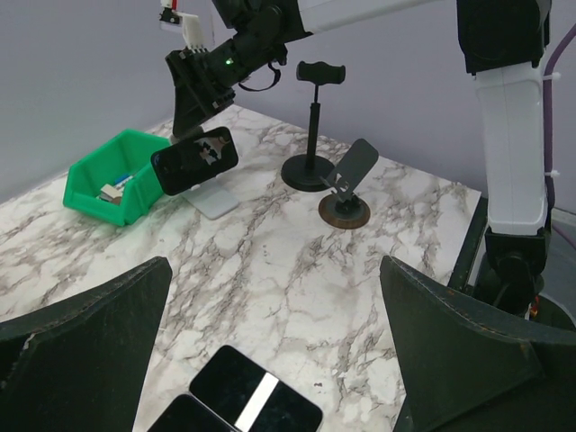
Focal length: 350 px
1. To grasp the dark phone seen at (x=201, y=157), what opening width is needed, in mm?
roughly 78mm
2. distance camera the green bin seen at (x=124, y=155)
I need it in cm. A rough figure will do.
67cm from the camera.
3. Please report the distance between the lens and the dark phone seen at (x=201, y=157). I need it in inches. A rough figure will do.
Depth: 23in.
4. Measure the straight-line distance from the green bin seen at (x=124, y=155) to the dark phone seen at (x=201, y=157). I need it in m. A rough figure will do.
0.18m
